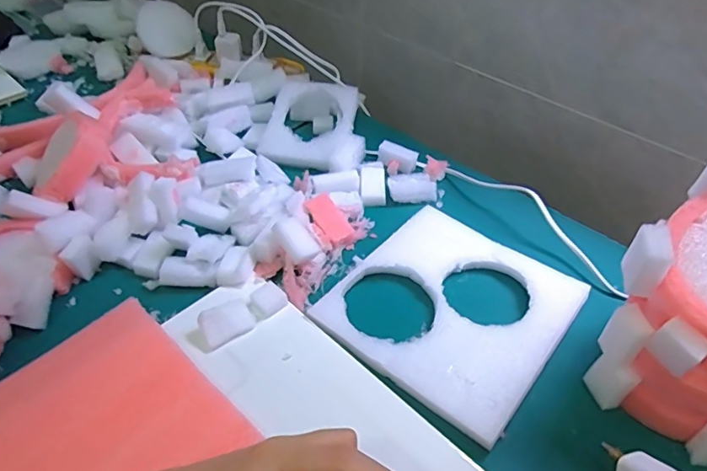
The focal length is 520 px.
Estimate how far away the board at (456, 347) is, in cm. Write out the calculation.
Edges: (357, 263), (533, 385)
Real span: about 18.5 cm
Span in the image = sqrt((533 - 357)^2 + (385 - 263)^2) = 214 px
Distance from the camera = focal length * real span / span in the image = 520 * 18.5 / 214 = 45.0 cm
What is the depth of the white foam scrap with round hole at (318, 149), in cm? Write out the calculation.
Edges: (255, 148), (364, 148)
Real span: about 13.0 cm
Span in the image = 364 - 255 = 109 px
Distance from the camera = focal length * real span / span in the image = 520 * 13.0 / 109 = 62.0 cm
